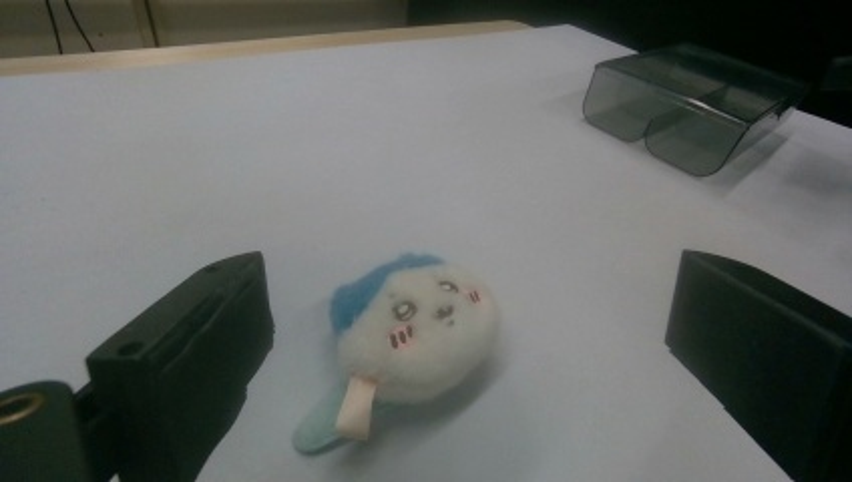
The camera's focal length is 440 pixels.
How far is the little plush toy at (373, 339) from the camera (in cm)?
15.8
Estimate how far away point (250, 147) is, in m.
0.276
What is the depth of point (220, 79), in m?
0.342
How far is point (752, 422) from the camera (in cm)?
7.0
